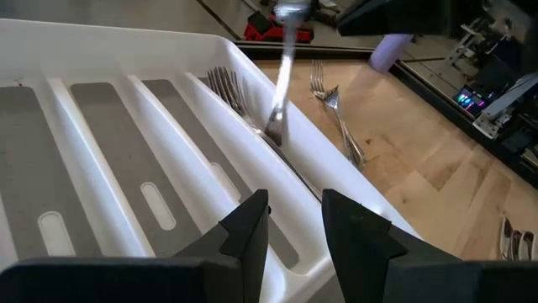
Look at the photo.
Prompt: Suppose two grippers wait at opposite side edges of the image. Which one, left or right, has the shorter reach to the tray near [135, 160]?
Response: left

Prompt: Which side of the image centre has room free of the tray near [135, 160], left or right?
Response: right

